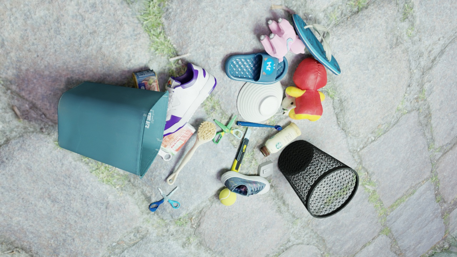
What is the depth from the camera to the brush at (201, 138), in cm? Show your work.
Opposite edges: (211, 122), (172, 184)
Physical span parallel to the image plane ~ 24.5 cm
Span in pixels = sqrt((211 - 172)**2 + (184 - 122)**2) = 73 px
Focal length ~ 330 px
Distance from the camera = focal length * physical span / span in pixels = 330 * 24.5 / 73 = 110.8 cm
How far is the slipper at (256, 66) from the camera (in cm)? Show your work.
Opposite edges: (224, 68), (287, 68)
Physical span parallel to the image plane ~ 19.7 cm
Span in pixels = 287 - 224 = 63 px
Distance from the camera = focal length * physical span / span in pixels = 330 * 19.7 / 63 = 103.2 cm
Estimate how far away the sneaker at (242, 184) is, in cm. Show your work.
Opposite edges: (220, 179), (269, 189)
Physical span parallel to the image plane ~ 18.7 cm
Span in pixels = sqrt((269 - 220)**2 + (189 - 179)**2) = 50 px
Distance from the camera = focal length * physical span / span in pixels = 330 * 18.7 / 50 = 123.4 cm
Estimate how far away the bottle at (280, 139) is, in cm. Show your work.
Opposite edges: (262, 153), (298, 127)
Physical span parallel to the image plane ~ 16.7 cm
Span in pixels = sqrt((298 - 262)**2 + (153 - 127)**2) = 44 px
Distance from the camera = focal length * physical span / span in pixels = 330 * 16.7 / 44 = 125.2 cm
